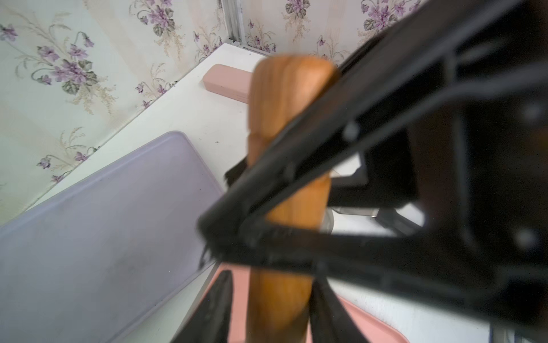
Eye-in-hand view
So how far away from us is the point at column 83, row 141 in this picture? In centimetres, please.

39.4 cm

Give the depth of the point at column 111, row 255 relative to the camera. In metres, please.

0.303 m

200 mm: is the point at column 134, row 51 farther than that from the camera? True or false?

True

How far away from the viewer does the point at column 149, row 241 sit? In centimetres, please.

31.2 cm

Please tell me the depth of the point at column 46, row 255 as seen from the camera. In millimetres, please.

306 mm

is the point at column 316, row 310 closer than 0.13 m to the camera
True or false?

True

